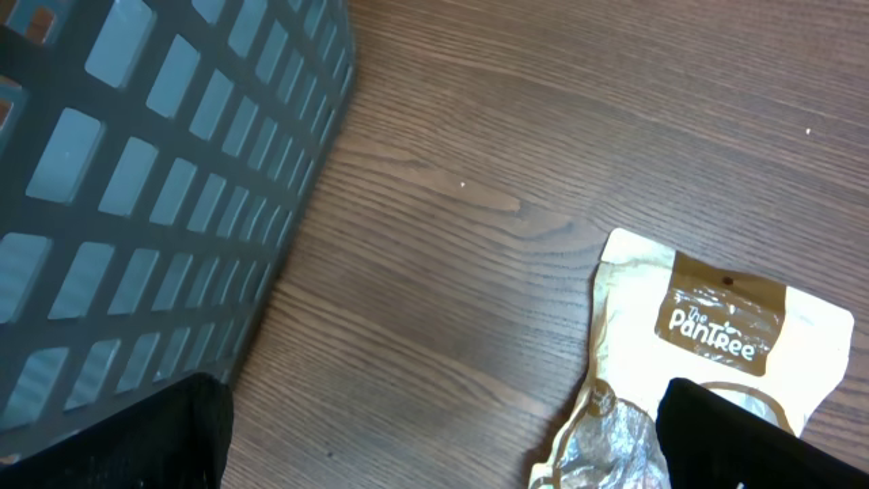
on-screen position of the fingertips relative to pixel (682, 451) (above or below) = above
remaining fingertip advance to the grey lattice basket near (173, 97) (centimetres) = 8.6
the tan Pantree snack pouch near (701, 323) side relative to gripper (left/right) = right
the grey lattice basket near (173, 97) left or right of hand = left
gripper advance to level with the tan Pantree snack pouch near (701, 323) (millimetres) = 154
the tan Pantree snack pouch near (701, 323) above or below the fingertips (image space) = above
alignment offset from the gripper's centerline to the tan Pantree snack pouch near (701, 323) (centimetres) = right by 16.6, down by 9.2
